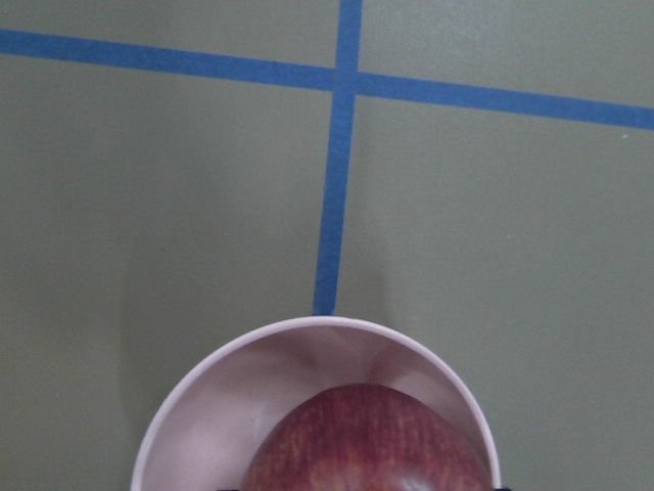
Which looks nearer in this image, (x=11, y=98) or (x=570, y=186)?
(x=11, y=98)

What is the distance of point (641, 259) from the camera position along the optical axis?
0.723ft

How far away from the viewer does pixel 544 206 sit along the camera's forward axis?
0.216 m

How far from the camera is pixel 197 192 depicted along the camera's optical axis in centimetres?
20.3

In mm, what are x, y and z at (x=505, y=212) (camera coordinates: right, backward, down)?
(81, -215, -16)

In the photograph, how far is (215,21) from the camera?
20.2cm

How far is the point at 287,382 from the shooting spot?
19.2cm

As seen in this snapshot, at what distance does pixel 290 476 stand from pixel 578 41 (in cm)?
21.7

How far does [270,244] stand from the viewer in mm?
206

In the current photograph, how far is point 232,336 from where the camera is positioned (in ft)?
0.676

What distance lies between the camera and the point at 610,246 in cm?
21.9

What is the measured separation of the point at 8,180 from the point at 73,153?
29mm

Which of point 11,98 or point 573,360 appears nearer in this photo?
point 11,98

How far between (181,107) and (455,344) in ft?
0.520

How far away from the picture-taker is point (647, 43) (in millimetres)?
217

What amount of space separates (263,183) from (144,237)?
5.5 cm

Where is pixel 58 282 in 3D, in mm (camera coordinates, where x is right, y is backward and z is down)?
(-113, -200, 15)

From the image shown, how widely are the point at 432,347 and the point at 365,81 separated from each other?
122 mm

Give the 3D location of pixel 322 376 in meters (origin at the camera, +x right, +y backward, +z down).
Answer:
(-0.002, -0.192, 0.052)

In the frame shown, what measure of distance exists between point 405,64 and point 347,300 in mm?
107
